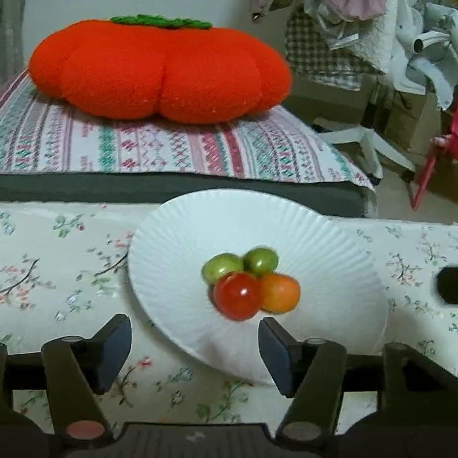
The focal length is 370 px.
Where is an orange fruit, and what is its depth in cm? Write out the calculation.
Position in the image: (279, 293)
Edge pixels: (280, 273), (280, 314)
Size in the image = 314 - 273 = 41 px
Physical size ≈ 3.3 cm
Distance = focal length * physical size / size in the image = 370 * 3.3 / 41 = 29.8 cm
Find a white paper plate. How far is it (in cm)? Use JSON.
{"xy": [328, 247], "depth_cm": 33.8}
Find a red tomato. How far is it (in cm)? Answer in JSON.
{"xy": [237, 297], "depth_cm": 26.9}
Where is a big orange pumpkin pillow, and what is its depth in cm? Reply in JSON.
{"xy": [161, 73], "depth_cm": 37.5}
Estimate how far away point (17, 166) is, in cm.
35.3
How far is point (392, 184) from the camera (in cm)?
139.4
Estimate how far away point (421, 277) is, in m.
0.381
